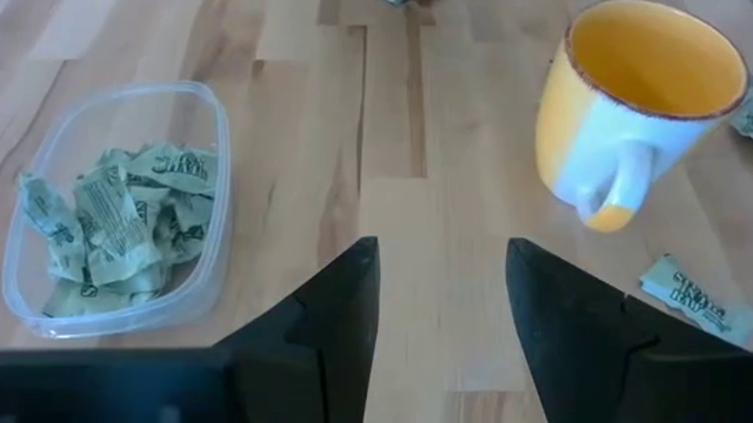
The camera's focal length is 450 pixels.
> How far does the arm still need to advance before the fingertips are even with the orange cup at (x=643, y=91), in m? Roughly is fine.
0.17
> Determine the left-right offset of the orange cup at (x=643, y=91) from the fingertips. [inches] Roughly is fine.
5 right
